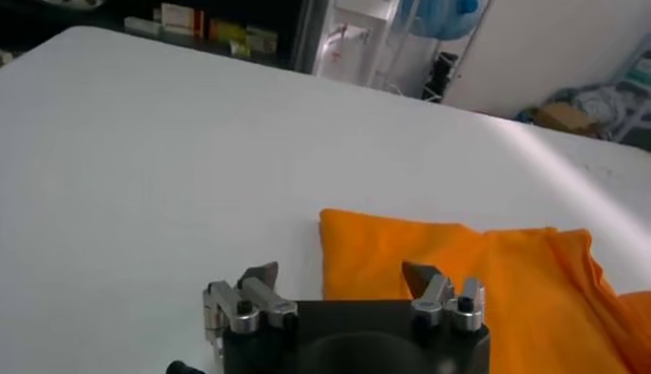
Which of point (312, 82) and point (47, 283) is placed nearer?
point (47, 283)

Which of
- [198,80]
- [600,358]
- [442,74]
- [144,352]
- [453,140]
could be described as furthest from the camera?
[442,74]

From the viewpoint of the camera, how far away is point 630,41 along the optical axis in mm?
2031

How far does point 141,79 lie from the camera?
41.7 centimetres

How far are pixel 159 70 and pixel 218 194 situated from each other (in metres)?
0.258

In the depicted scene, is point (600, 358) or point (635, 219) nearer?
point (600, 358)

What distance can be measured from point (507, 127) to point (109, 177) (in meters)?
0.669

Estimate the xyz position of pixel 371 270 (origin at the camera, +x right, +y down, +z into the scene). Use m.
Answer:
(0.036, 0.061, 0.261)

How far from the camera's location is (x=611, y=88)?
216.4 centimetres

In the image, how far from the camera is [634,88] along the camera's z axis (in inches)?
83.95

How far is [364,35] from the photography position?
1.436m

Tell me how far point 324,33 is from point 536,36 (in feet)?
4.396

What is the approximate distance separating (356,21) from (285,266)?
137.4 cm

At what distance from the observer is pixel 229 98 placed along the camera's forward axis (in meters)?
0.443

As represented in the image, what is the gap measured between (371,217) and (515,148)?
1.357ft

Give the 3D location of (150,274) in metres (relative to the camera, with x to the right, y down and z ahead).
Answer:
(-0.117, 0.055, 0.223)

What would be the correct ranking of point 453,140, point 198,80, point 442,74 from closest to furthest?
point 198,80
point 453,140
point 442,74

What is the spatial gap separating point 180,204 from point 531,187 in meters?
0.465

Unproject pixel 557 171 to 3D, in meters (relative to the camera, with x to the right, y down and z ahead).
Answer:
(0.390, -0.036, 0.558)

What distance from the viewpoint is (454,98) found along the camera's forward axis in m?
2.081

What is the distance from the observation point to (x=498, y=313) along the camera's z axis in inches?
10.52

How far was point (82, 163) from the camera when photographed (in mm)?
284

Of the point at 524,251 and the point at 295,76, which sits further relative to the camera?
the point at 295,76
